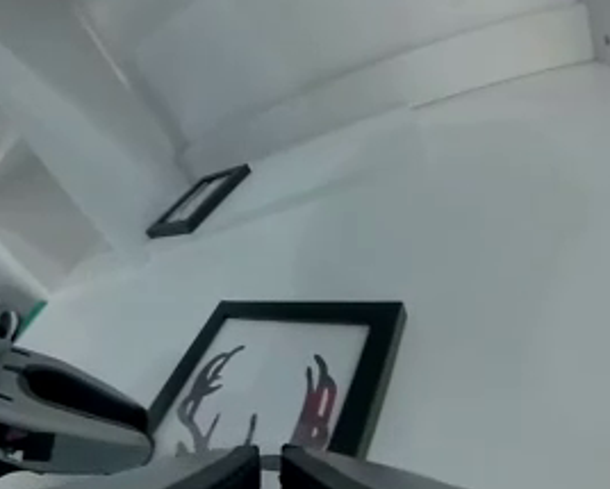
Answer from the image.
At what distance from the camera does the spot at pixel 524,180 appear? [centimeters] A rough figure will do. Return JSON.
Answer:
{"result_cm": 26}
How far off is the spot at pixel 139,378 from whoever took this picture? [centimeters] A rough figure will do. Return JSON.
Answer:
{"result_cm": 26}
Depth to the spot at pixel 365,308, please. [centimeters] A rough figure will do. Return JSON.
Answer:
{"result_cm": 22}
From the camera's point of view, is the spot at pixel 274,237 more than 61 centimetres away? Return JSON.
Answer:
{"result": false}
distance from the spot at pixel 274,237 to the spot at pixel 165,469? [centimeters] A rough figure will do. Return JSON.
Answer:
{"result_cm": 28}
Measure the spot at pixel 524,180 to the spot at pixel 139,378, straight line. [centimeters] A rough figure will do. Return JSON.
Answer:
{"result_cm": 37}
